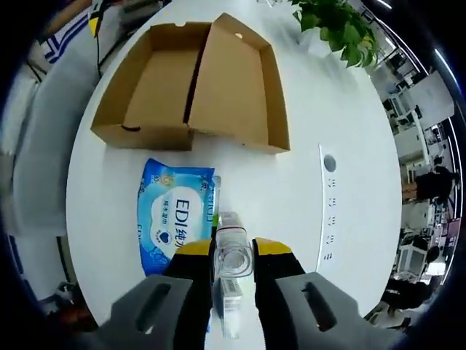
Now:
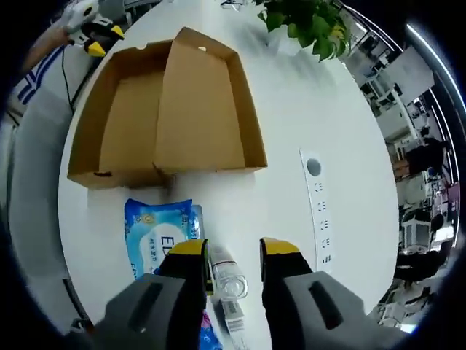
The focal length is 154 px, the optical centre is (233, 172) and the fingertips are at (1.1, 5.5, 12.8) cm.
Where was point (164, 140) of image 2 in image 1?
[200, 104]
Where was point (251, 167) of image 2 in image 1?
[274, 147]
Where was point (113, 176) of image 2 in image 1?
[140, 131]
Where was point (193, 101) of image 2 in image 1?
[228, 79]
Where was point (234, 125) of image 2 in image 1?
[262, 107]
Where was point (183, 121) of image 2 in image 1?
[218, 93]
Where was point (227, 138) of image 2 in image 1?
[255, 118]
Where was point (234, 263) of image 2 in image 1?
[242, 230]
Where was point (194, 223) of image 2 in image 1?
[213, 190]
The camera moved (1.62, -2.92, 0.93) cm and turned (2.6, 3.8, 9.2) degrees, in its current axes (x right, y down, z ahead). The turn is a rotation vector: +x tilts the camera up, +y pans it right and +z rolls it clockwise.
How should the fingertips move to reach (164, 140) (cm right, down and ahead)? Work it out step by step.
Same point in image 1: (200, 104)
Lens distortion: too large to triangulate
Depth ≈ 16.7 cm
Right of the camera ≈ -8.3 cm
Down from the camera ≈ -3.8 cm
From the fingertips = (right, down, depth) − fingertips = (-8.3, -3.8, 16.7) − (1.1, 5.5, 12.8) = (-9.4, -9.3, 3.9) cm
Between the fingers? no
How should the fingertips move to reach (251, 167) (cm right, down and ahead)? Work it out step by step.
Same point in image 1: (274, 147)
Lens distortion: small
Corrected for the turn = (274, 147) rotated by (-2.6, -3.8, -9.2) degrees = (259, 149)
Parallax in y = 149 − 167 = -18 px
Pixels from centre = 149 − 172 = -23 px
Depth = (focal length × move down − pixels from centre × move ahead) ÷ parallax = (154 × (-2.92) − (-23) × 0.93) ÷ (-18) = (-449.68 − (-21.39)) ÷ (-18) = -428.29 ÷ (-18) = 23.8 cm
Right of the camera = (x − centre x) × depth ÷ focal length = (251 − 233) × 23.8 ÷ 154 = 2.8 cm
Down from the camera = (y − centre y) × depth ÷ focal length = (167 − 172) × 23.8 ÷ 154 = -0.8 cm
From the fingertips = (right, down, depth) − fingertips = (2.8, -0.8, 23.8) − (1.1, 5.5, 12.8) = (1.7, -6.3, 11.0) cm
Between the fingers? no
